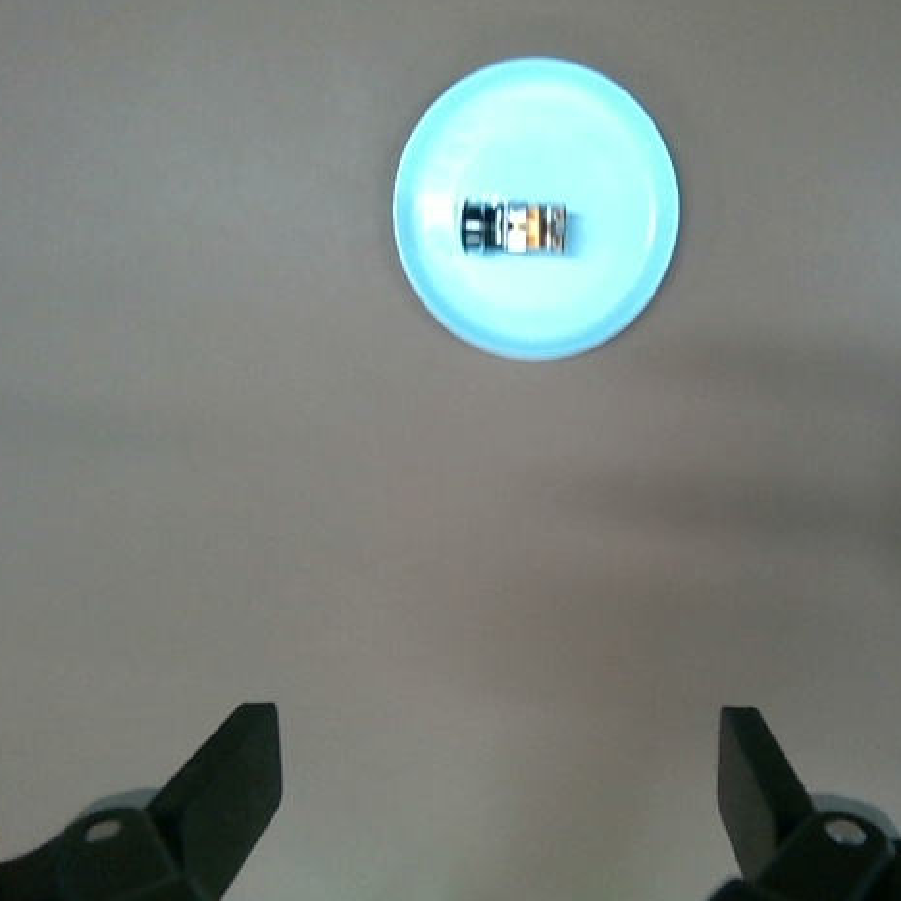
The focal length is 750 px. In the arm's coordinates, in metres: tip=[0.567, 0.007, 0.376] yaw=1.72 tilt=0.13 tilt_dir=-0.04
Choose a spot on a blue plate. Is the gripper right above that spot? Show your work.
Blue plate: at (599, 305)
Spot straight below the gripper: (545, 434)
Gap right in the picture ≈ 0.040 m
Gap up in the picture ≈ 0.091 m
Picture right, in the arm's axes = (cos(yaw), sin(yaw)) = (cos(1.72), sin(1.72)) = (-0.149, 0.989)
Picture up, in the arm's axes = (-sin(yaw), cos(yaw)) = (-0.989, -0.149)
Move = gap right × picture right + gap up × picture up = 0.040 × (-0.149, 0.989) + 0.091 × (-0.989, -0.149) = (-0.096, 0.026) m
Target = tip + move = (0.567, 0.007) + (-0.096, 0.026) = (0.471, 0.033) m
Distance to move = √((-0.096)² + 0.026²) = 0.099 m
Lined up (within 0.02 m)? 0.099 ≥ 0.02, so no
